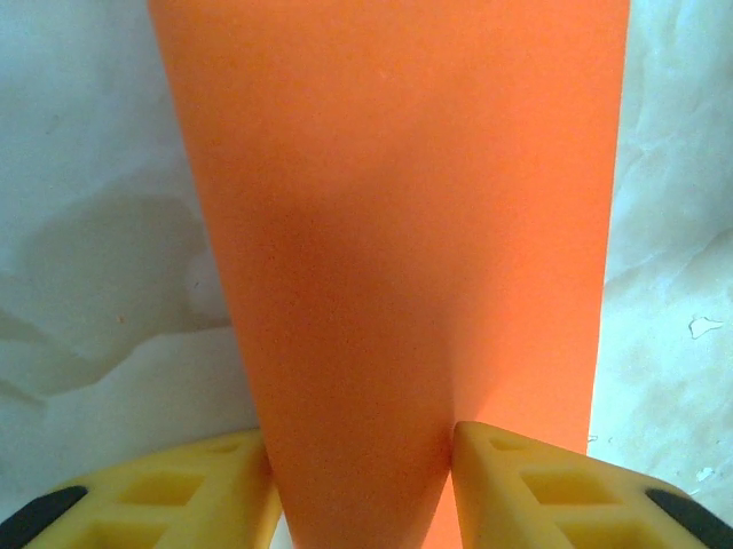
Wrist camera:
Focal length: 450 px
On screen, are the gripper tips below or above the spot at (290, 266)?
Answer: below
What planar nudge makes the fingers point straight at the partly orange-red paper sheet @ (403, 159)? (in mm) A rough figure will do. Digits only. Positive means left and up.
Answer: -7, 57
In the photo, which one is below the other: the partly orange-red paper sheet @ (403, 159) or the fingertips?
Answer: the fingertips
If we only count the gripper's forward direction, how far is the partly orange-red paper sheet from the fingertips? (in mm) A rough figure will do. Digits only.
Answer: 7
